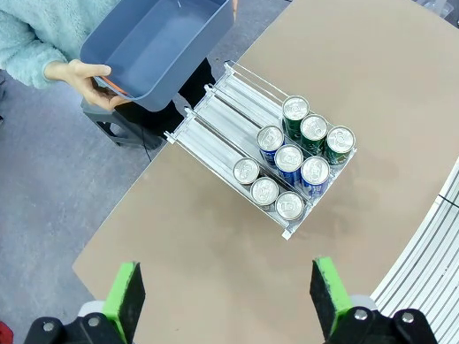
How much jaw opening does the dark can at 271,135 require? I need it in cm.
4.4
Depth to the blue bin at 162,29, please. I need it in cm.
62.4
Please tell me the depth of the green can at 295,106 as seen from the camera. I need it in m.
0.581
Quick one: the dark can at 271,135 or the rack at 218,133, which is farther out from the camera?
rack
